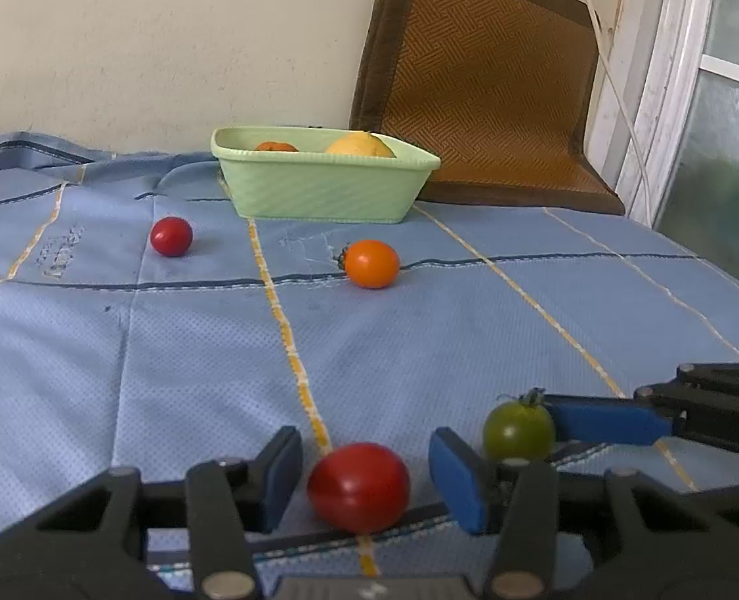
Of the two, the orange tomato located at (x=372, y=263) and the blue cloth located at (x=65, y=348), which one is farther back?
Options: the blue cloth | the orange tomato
the orange tomato
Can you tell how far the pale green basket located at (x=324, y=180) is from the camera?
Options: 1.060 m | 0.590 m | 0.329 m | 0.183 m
0.329 m
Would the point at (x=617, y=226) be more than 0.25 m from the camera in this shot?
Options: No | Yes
Yes
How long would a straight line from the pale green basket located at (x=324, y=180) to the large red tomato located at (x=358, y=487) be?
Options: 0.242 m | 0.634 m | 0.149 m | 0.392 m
0.242 m
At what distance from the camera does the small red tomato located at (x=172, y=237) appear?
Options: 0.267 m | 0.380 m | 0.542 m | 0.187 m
0.267 m
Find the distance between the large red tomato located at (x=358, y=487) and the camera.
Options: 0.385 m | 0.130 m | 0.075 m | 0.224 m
0.130 m
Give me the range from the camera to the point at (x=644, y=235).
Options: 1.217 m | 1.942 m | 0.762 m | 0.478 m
0.478 m
